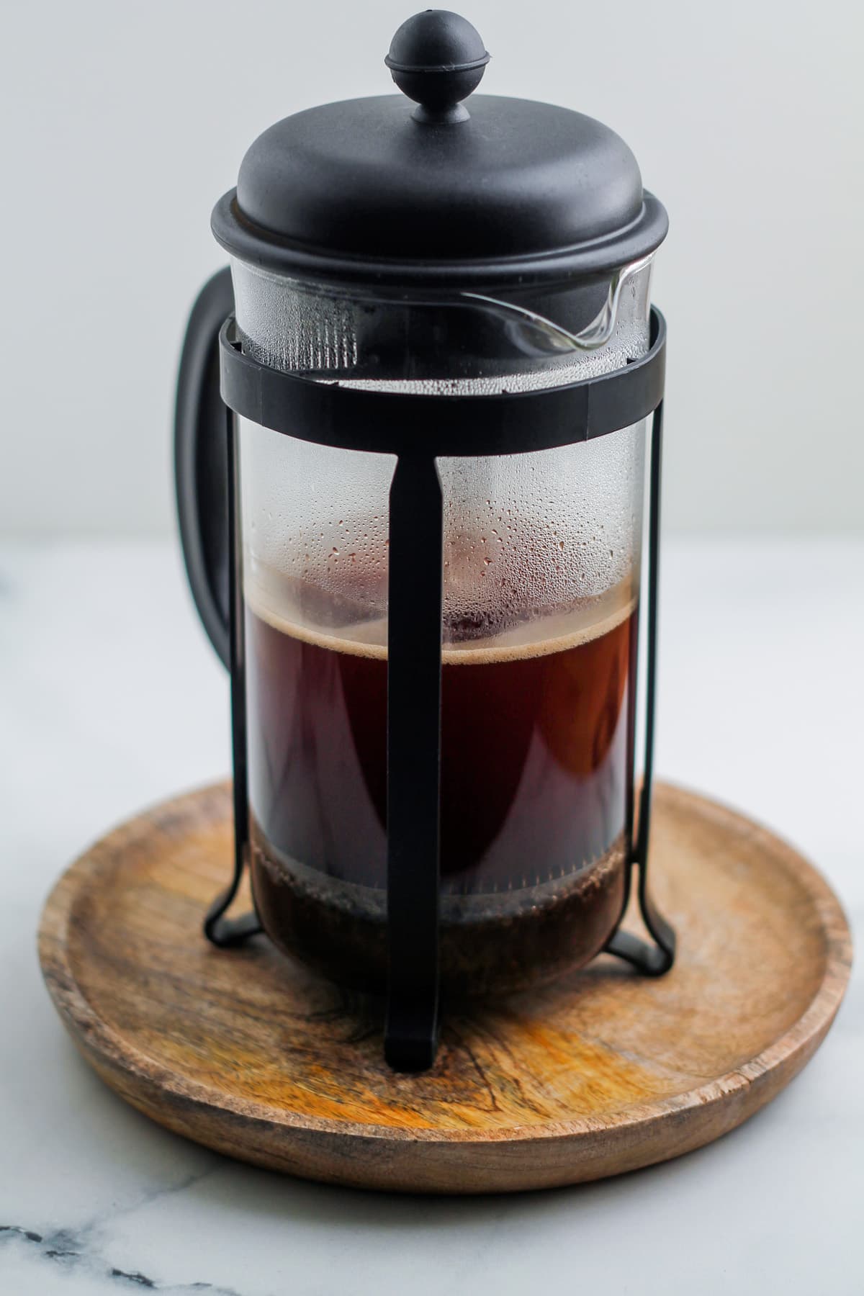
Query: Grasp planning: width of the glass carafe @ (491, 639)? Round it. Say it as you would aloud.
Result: Nine centimetres.
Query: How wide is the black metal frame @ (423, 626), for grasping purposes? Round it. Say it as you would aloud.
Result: Ten centimetres.
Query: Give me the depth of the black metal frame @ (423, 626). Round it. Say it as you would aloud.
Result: Fifty-five centimetres.
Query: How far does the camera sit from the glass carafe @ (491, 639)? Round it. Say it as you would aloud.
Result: Fifty-seven centimetres.
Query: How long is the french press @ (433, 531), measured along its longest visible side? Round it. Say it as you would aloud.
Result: Twenty-five centimetres.
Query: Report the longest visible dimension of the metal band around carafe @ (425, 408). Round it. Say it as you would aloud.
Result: Ten centimetres.
